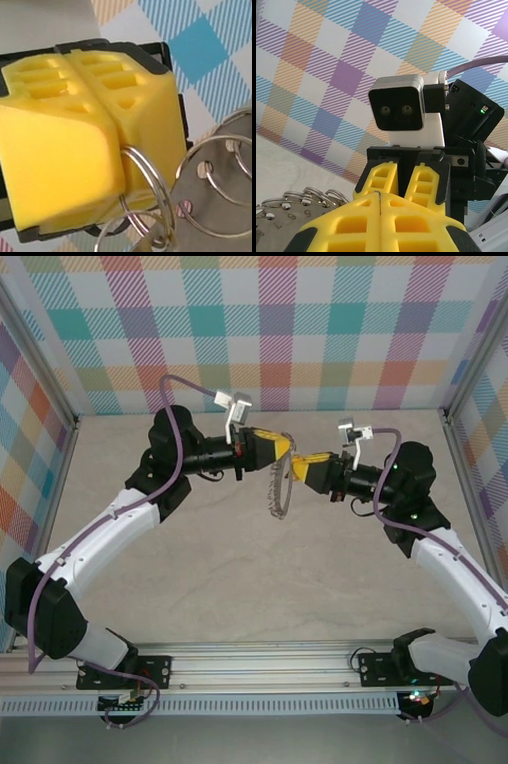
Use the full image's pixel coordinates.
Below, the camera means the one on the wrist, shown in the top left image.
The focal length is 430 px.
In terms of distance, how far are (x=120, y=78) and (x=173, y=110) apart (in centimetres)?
1.8

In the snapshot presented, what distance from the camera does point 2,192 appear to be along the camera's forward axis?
164 mm

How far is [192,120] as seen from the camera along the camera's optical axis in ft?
2.597

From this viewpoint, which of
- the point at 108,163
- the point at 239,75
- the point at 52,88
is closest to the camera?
the point at 108,163

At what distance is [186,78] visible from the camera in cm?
78.0

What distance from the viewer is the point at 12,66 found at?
0.132 metres

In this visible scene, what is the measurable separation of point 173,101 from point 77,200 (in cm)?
3.7

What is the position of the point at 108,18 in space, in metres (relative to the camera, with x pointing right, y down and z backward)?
(-0.029, -0.177, -0.744)

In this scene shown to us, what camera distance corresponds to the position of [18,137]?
0.102 m

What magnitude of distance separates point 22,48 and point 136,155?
9.9 cm

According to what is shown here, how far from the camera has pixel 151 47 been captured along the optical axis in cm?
18.7

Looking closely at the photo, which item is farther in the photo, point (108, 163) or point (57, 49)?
point (57, 49)

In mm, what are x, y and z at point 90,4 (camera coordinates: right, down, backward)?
(-13, -46, -172)

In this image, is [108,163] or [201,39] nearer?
[108,163]

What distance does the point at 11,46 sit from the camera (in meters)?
0.169

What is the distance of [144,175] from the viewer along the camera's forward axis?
0.289 feet

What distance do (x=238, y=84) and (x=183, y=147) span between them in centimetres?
71.6
